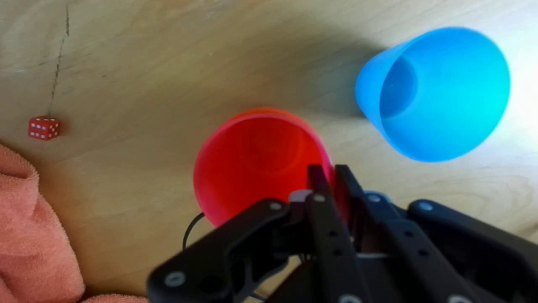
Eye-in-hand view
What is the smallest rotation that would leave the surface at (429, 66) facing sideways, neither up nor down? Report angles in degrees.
About 8 degrees.
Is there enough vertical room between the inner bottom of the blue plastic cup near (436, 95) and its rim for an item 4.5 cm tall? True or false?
True.
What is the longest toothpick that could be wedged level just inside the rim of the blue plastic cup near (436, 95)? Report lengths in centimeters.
About 6.9 cm.
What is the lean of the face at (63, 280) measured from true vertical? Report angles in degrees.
About 56 degrees.
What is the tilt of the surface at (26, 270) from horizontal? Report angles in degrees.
About 7 degrees.
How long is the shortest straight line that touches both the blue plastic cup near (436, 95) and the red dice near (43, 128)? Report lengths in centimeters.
About 24.1 cm.
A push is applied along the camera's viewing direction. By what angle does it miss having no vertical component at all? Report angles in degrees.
About 73 degrees.
